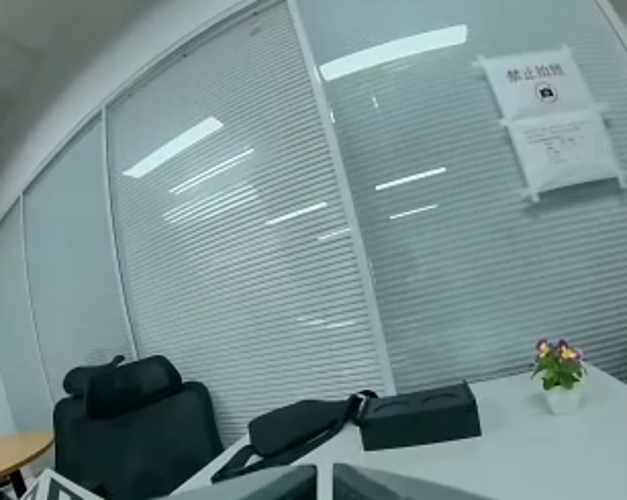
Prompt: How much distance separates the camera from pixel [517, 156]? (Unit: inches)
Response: 30.9 inches

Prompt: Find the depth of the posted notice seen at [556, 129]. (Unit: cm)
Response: 74.4 centimetres

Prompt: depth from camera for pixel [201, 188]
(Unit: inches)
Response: 45.0 inches

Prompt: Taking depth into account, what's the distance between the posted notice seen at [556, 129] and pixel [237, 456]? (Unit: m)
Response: 1.189 metres

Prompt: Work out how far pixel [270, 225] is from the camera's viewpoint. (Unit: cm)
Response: 102.5 centimetres

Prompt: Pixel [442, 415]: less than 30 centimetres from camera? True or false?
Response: False

